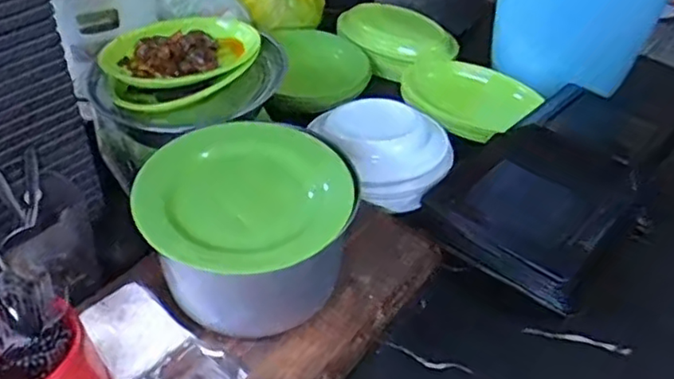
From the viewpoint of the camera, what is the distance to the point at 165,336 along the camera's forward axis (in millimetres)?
663

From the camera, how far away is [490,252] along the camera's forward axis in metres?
0.788

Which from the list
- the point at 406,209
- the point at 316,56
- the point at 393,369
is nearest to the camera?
the point at 393,369

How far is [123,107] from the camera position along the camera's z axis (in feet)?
2.728

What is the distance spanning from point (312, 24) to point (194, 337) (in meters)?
0.696

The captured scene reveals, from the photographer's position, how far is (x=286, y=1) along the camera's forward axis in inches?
45.72

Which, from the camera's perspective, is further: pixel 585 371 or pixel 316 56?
pixel 316 56

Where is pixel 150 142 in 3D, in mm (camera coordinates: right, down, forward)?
(-261, -65, 866)

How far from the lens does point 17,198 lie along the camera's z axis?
0.665 meters

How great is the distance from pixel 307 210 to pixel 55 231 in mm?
294

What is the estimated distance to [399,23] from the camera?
1.146m

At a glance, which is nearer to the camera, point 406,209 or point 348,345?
point 348,345

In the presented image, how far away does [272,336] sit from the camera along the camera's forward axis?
0.677 m

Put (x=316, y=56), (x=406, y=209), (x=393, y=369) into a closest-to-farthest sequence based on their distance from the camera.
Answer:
(x=393, y=369), (x=406, y=209), (x=316, y=56)

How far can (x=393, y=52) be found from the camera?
1108 millimetres

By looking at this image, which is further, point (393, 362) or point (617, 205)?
point (617, 205)

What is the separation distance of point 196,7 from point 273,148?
52.4 centimetres

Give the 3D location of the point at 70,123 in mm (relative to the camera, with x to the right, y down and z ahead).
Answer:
(-302, -74, 691)

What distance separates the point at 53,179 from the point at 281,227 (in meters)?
0.272

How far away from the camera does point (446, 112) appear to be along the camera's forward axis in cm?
100.4

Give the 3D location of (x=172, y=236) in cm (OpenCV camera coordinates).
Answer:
(-16.0, 4.6, 60.2)

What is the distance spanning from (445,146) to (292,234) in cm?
40.0

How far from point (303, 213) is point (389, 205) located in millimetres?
240
